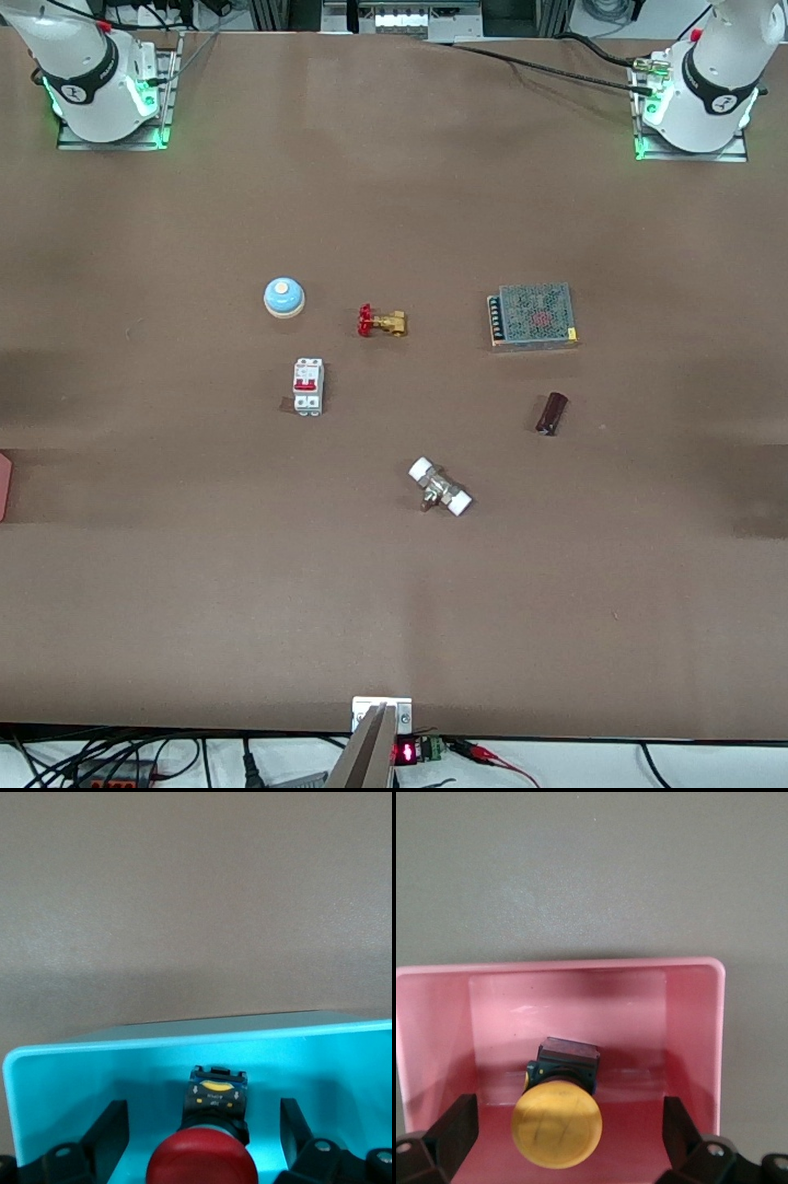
| the cyan bin at (369, 1061) L-R distance from jaws | Right 2.8 inches |
| gripper-frame vertical shift to the cyan bin at (369, 1061) | Up 1.4 inches |
